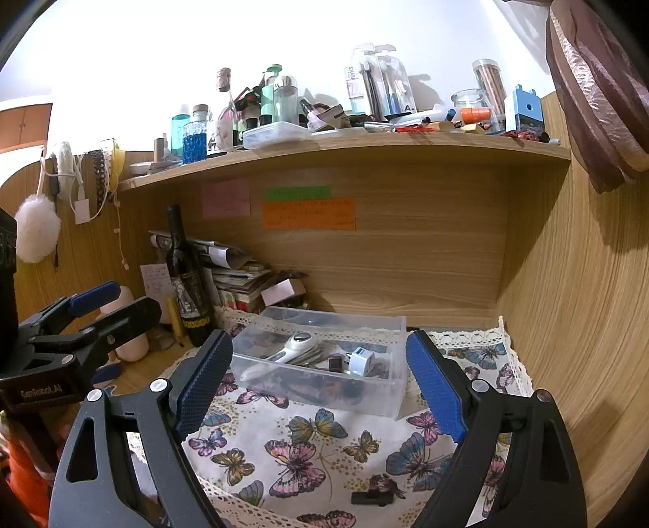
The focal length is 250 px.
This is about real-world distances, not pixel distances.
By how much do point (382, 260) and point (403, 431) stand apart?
12.91 inches

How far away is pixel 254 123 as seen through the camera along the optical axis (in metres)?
0.366

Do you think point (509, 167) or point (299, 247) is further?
point (299, 247)

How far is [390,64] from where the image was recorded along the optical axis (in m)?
0.330

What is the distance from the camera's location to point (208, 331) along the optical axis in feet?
1.546

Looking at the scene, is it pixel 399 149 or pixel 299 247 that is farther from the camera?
pixel 299 247

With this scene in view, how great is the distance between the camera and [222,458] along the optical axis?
22.6 cm

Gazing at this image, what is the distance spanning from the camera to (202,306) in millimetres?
456

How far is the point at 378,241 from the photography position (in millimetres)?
488

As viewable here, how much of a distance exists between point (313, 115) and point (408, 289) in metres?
0.381

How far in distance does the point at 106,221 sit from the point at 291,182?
1.360 feet

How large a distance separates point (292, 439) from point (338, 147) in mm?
353

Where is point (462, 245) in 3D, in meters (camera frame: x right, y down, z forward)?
(0.284, -0.046, 0.434)

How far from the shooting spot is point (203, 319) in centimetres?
45.7

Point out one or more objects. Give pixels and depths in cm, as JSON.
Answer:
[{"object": "butterfly cloth", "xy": [308, 450], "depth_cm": 24.7}]

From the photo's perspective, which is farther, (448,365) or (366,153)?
(366,153)

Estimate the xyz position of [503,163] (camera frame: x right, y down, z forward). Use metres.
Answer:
(0.301, -0.173, 0.298)

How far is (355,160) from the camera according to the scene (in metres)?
0.374
